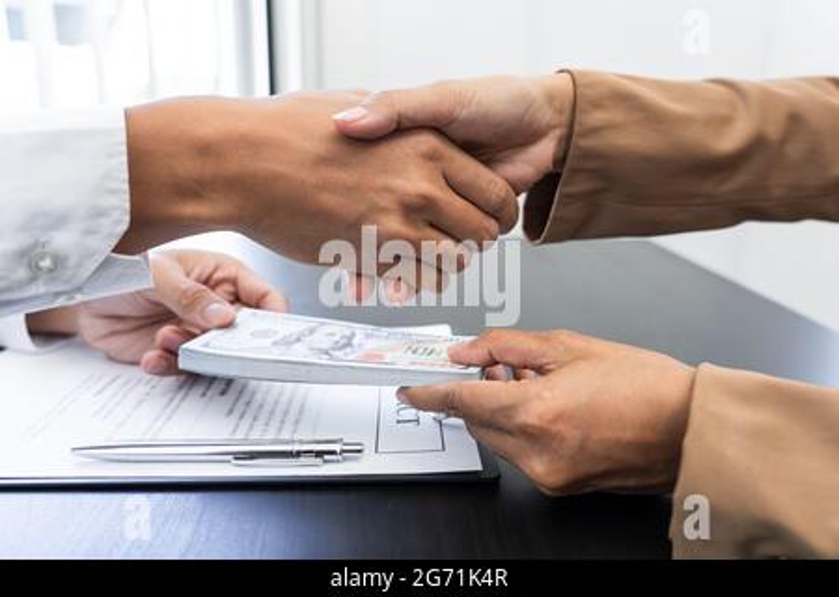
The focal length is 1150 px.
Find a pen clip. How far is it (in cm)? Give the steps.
Location: (275, 461)
Endpoints: (230, 461), (323, 461)
Size in pixels = 323 - 230 = 93 px
Real size: about 4.4 cm
Depth = focal length * real size / size in pixels = 1150 * 4.4 / 93 = 54.4 cm
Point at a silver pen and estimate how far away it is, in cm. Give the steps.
Location: (226, 450)
Endpoints: (73, 450), (360, 450)
Size in pixels = 360 - 73 = 287 px
Real size: about 13.6 cm
Depth = focal length * real size / size in pixels = 1150 * 13.6 / 287 = 54.5 cm
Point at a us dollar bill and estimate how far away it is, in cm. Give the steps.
Location: (321, 351)
Endpoints: (183, 347), (478, 370)
Size in pixels = sqrt((478 - 183)^2 + (370 - 347)^2) = 296 px
Real size: about 15.2 cm
Depth = focal length * real size / size in pixels = 1150 * 15.2 / 296 = 59.1 cm
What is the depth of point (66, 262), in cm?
60.8
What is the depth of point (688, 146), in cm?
72.0
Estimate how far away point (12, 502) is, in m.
0.519
